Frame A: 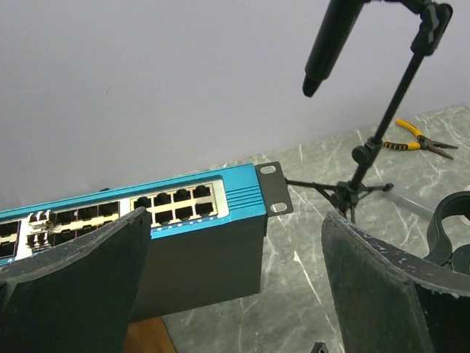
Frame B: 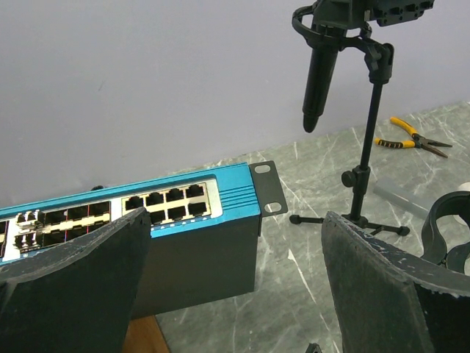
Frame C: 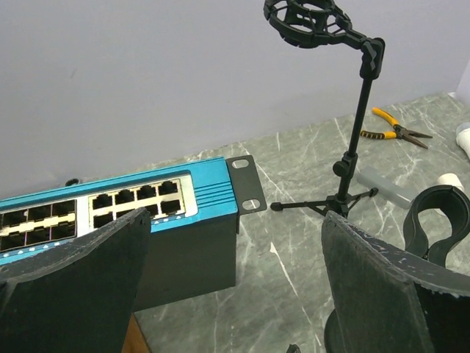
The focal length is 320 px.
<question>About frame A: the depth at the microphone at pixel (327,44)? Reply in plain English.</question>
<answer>Measured from the camera, the microphone at pixel (327,44) is 30.9 cm away.</answer>
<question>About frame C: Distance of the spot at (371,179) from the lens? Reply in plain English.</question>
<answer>The spot at (371,179) lies at roughly 58.2 cm from the camera.</answer>
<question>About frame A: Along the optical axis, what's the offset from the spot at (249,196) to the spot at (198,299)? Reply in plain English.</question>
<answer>The spot at (198,299) sits deeper in the scene than the spot at (249,196), by 19.6 cm.</answer>
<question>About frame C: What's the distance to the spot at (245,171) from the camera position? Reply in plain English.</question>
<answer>The distance from the camera to the spot at (245,171) is 21.9 cm.</answer>
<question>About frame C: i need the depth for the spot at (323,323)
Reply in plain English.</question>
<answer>In camera coordinates, the spot at (323,323) has a depth of 42.1 cm.</answer>
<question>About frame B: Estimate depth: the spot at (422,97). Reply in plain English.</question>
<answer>In camera coordinates, the spot at (422,97) has a depth of 75.5 cm.</answer>
